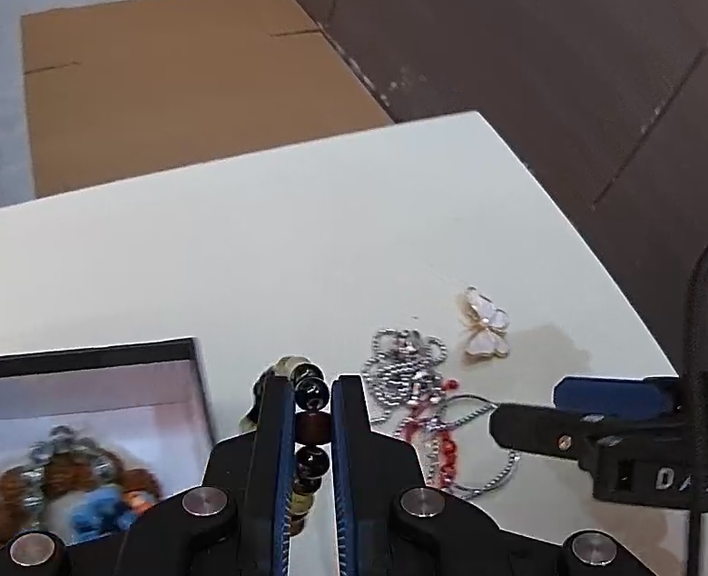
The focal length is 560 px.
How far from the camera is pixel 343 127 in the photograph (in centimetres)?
105.0

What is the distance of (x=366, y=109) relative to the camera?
1102 mm

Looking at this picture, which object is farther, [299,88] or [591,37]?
[299,88]

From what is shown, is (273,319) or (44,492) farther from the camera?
(273,319)

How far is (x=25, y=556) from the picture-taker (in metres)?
0.062

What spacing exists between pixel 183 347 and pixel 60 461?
68 mm

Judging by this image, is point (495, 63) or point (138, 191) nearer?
point (138, 191)

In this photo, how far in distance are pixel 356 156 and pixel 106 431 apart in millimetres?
227

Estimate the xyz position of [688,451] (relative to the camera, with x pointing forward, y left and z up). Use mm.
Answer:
(137, -97, -48)

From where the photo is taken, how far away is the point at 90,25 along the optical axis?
106.2cm

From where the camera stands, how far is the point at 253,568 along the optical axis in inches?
2.82

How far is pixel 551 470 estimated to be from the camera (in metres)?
0.268

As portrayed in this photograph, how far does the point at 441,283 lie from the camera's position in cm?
31.5

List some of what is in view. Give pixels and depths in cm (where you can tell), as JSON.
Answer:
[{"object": "dark beaded bracelet", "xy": [309, 438]}, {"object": "white table", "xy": [142, 252], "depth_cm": 27.5}, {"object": "black box", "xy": [63, 370], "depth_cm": 18.2}]

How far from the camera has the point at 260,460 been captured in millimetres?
92

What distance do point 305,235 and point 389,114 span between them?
0.862 metres

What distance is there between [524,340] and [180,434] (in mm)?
192

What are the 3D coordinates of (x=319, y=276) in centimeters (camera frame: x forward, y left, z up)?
(29.7, 1.8, 0.6)
